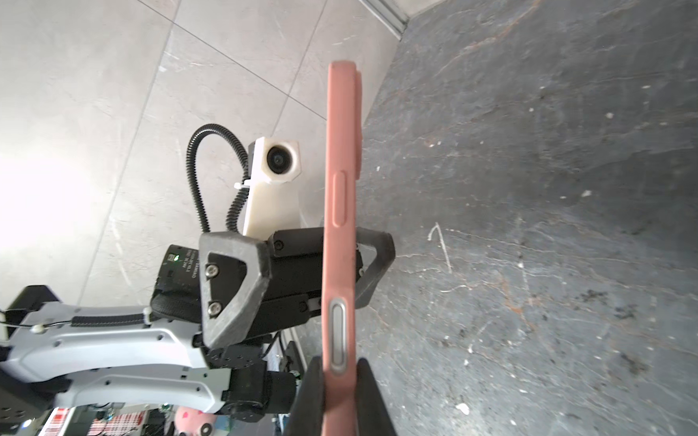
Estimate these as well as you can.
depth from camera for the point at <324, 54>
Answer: approximately 25.3 inches
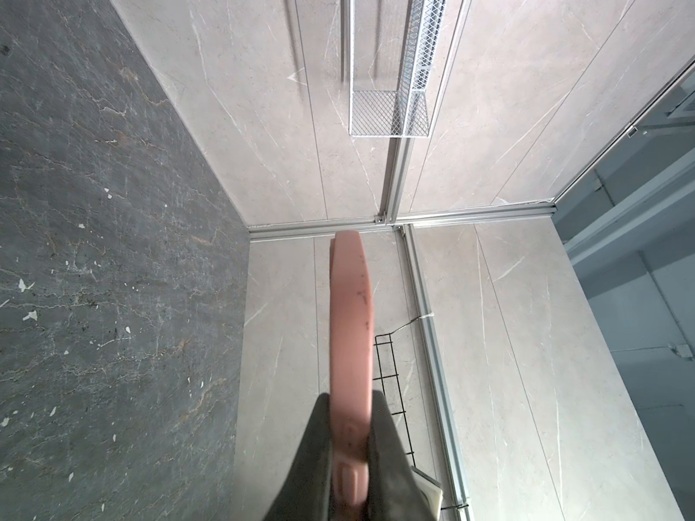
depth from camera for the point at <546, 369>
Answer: approximately 29.1 inches
